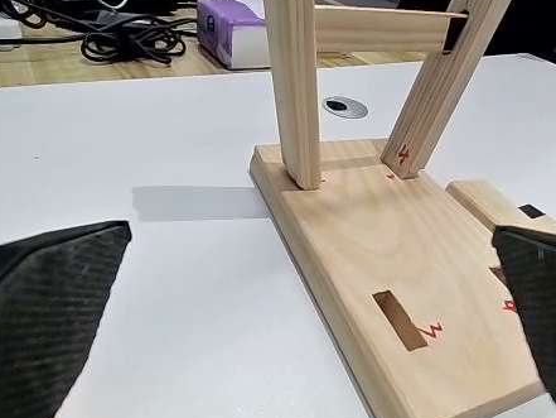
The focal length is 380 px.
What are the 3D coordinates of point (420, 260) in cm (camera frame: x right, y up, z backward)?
(9.2, -3.3, -23.8)

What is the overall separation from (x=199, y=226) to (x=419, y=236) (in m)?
0.157

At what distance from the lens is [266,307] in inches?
9.03

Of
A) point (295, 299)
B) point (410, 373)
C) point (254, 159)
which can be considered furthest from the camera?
point (254, 159)

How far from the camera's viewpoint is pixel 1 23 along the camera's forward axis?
1.658 ft

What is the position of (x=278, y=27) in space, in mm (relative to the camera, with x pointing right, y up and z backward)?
(1, 97, -209)

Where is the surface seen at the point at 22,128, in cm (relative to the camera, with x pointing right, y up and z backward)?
(-22.2, 7.0, -35.9)

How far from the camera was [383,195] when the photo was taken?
0.963 ft

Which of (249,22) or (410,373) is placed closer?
(410,373)

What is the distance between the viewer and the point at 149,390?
0.186 metres

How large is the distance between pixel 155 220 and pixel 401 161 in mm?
202

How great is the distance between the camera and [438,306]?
0.682 ft

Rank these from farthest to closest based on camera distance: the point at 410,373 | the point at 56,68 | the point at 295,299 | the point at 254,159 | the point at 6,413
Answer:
1. the point at 56,68
2. the point at 254,159
3. the point at 295,299
4. the point at 410,373
5. the point at 6,413

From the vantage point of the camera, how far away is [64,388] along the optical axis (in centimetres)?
7.6

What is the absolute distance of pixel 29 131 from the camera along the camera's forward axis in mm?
354

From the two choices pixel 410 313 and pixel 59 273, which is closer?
pixel 59 273

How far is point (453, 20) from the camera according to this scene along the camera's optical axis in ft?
0.841

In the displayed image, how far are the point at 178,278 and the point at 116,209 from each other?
8.3cm

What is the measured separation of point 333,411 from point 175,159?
0.246m

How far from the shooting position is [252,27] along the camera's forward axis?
53.2 cm

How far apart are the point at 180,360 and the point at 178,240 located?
0.091 metres

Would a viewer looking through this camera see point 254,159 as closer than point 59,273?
No

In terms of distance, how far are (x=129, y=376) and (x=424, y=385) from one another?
14.2cm
